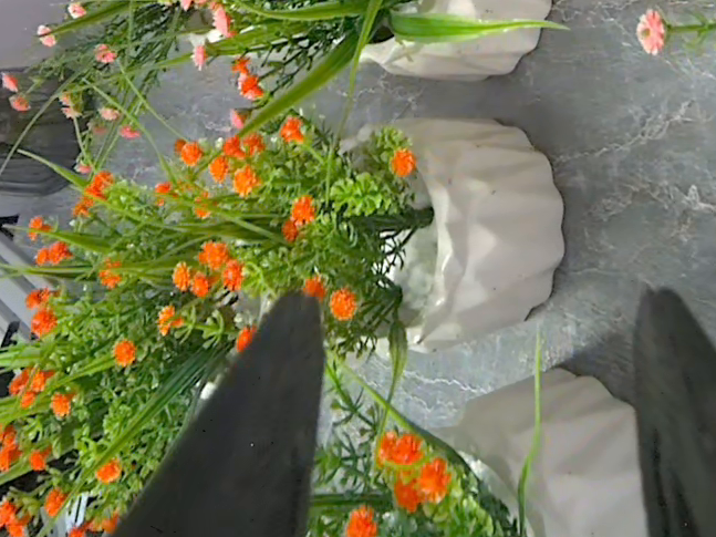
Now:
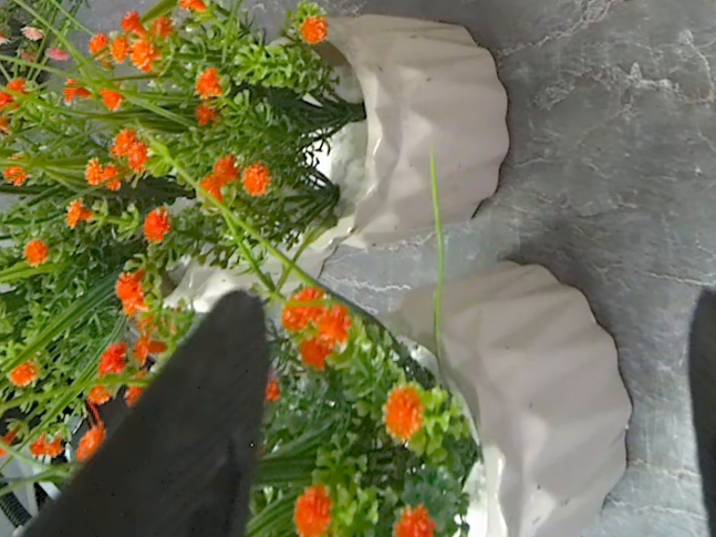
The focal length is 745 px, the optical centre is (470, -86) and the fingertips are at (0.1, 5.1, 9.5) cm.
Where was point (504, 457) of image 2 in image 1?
out of view
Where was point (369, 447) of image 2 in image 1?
out of view
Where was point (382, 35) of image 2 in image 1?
[449, 145]
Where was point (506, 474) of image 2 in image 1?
out of view
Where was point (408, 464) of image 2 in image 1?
out of view
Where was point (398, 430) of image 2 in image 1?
out of view
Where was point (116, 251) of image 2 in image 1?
[200, 354]
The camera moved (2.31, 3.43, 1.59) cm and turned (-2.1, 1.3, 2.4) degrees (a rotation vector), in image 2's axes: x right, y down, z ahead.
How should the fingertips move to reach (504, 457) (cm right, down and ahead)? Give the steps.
Match in image 1: out of view, so can't triangulate
Estimated depth ≈ 22.8 cm
Right of the camera ≈ 1.0 cm
Down from the camera ≈ 15.5 cm
From the fingertips = (right, down, depth) - fingertips = (1.0, 15.5, 22.8) - (0.1, 5.1, 9.5) = (0.9, 10.4, 13.3) cm
Is that point where the fingertips would close? no
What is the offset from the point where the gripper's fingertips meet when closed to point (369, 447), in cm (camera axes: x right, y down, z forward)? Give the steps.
Match in image 1: out of view, so can't triangulate
Estimated depth ≈ 17.1 cm
Right of the camera ≈ -2.3 cm
Down from the camera ≈ 11.4 cm
From the fingertips = (right, down, depth) - fingertips = (-2.3, 11.4, 17.1) - (0.1, 5.1, 9.5) = (-2.4, 6.3, 7.6) cm
Is that point where the fingertips would close? no
